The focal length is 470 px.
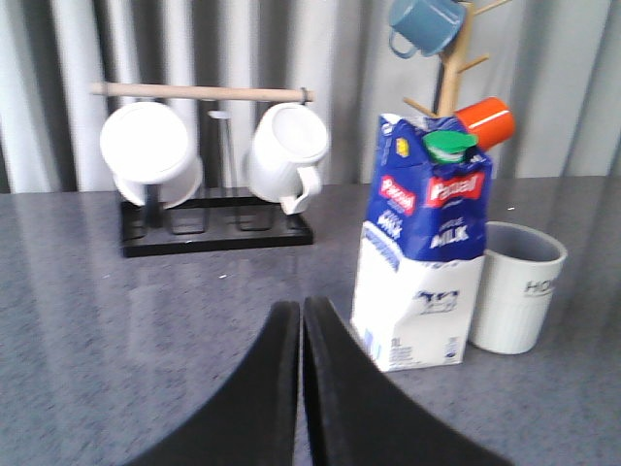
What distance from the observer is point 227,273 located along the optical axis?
0.51 meters

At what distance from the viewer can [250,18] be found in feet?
2.11

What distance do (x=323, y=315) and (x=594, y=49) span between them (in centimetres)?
89.1

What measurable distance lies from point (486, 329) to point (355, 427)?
0.39 meters

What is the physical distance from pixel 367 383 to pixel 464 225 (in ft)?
0.93

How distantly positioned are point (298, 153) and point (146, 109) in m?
0.16

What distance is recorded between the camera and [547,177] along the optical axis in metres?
0.90

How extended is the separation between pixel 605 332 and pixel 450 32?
382mm

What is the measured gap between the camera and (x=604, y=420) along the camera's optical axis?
1.185 ft

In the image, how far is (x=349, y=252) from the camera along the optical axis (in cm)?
57.8

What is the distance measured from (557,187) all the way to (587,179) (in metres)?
0.10

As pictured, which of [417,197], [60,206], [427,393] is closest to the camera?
[417,197]

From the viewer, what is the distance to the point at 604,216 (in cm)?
73.5

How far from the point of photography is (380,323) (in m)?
0.39

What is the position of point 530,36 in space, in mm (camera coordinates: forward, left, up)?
(751, -343, 274)

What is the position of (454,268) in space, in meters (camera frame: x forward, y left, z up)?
(0.353, -0.106, -0.042)

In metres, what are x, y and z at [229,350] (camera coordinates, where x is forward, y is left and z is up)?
(0.400, 0.069, -0.117)

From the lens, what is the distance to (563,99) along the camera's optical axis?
0.84 meters

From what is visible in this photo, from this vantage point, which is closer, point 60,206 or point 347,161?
point 60,206

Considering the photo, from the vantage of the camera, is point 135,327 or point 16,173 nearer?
point 135,327

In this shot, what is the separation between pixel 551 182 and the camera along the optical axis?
2.828 feet

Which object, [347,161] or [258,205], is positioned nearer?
[258,205]

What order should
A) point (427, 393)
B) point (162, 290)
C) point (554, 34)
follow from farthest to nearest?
point (554, 34) → point (162, 290) → point (427, 393)
